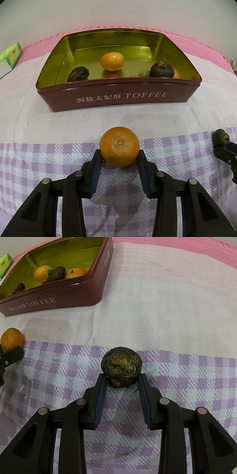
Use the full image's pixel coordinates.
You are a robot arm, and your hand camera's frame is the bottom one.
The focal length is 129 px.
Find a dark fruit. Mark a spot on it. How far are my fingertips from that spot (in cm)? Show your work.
Where the fingertips would meet: at (122, 380), depth ≈ 12.9 cm
Dark fruit: at (120, 367), depth ≈ 11.0 cm
Ahead = object depth - fingertip depth = 11.0 - 12.9 = -1.9 cm
Right of the fingertips ≈ -0.2 cm
Down from the fingertips ≈ -1.7 cm
Distance = √(ahead² + right² + down²) = √((-1.9)² + (-0.2)² + (-1.7)²) = 2.6 cm
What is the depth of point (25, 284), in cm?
21.4
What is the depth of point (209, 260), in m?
0.19
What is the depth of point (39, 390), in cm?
13.1
